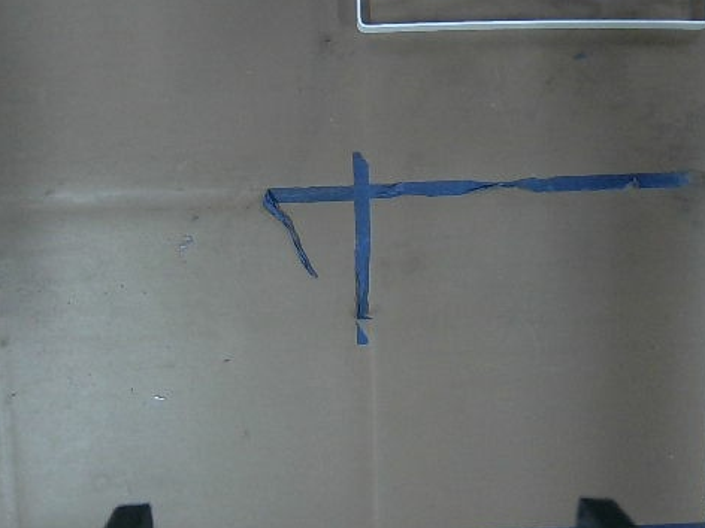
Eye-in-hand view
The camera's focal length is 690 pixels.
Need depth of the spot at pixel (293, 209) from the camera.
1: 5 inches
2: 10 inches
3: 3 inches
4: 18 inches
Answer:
4
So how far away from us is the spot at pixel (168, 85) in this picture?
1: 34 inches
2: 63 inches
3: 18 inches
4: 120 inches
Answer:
3
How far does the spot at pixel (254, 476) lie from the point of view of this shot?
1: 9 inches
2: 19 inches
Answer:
2
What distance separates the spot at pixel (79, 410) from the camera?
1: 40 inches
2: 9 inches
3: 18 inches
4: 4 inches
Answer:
3
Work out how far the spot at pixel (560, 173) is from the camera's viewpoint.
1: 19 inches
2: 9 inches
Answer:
1
